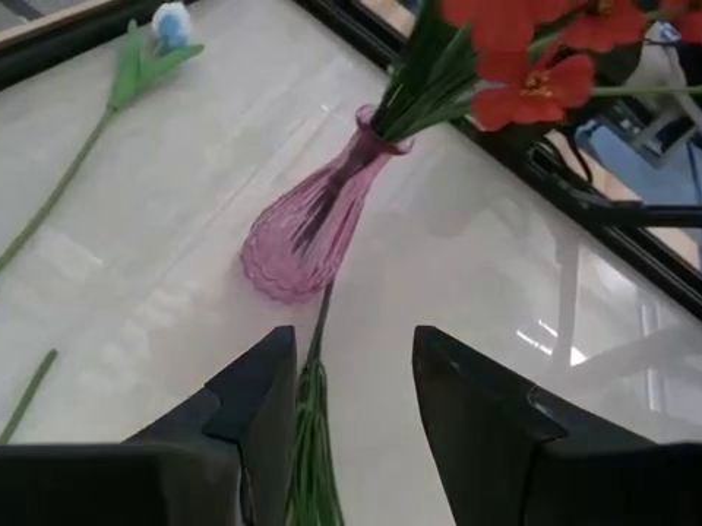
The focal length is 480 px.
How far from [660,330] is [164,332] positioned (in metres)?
0.560

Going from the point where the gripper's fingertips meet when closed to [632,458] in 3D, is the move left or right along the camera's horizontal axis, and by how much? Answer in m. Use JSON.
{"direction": "right", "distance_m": 0.025}

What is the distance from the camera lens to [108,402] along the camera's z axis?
0.798 feet

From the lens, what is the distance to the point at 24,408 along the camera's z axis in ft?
0.723

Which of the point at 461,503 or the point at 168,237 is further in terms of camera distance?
the point at 168,237

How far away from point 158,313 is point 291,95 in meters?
0.268

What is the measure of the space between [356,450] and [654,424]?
1.118 ft

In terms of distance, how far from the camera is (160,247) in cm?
30.5

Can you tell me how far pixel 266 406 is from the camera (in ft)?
0.229

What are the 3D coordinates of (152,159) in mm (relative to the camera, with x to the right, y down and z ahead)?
(-146, -76, 337)

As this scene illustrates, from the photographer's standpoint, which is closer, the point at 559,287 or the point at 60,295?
the point at 60,295

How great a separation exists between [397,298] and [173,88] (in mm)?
255

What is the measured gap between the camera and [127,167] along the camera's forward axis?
1.060 ft

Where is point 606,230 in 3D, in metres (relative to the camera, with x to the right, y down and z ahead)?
(0.314, -0.041, 0.612)

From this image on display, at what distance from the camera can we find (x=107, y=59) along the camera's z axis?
363 millimetres

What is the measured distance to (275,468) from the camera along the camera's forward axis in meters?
0.079

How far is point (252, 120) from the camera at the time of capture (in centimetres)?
41.2

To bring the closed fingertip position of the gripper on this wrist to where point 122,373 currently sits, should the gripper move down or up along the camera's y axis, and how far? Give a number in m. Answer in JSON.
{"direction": "down", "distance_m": 0.042}

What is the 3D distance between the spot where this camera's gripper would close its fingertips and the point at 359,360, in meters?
0.236

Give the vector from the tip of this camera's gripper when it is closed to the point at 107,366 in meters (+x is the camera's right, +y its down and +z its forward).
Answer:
(-0.136, 0.037, 0.142)

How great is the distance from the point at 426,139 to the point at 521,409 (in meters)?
0.498

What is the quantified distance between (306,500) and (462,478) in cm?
20.4

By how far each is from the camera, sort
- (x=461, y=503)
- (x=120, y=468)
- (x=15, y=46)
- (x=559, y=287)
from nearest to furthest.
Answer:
1. (x=120, y=468)
2. (x=461, y=503)
3. (x=15, y=46)
4. (x=559, y=287)

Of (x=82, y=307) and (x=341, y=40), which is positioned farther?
(x=341, y=40)

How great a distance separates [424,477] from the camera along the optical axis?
0.320 meters

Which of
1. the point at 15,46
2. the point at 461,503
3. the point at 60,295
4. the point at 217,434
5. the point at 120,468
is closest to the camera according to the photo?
the point at 120,468

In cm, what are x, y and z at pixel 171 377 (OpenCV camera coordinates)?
(-10.5, 6.7, 26.7)
